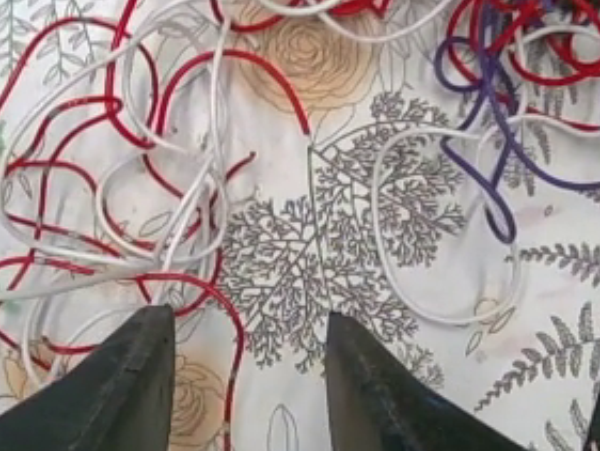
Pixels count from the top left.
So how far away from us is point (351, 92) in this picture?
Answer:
234 mm
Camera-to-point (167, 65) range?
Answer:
227 mm
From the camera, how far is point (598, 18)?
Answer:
240 mm
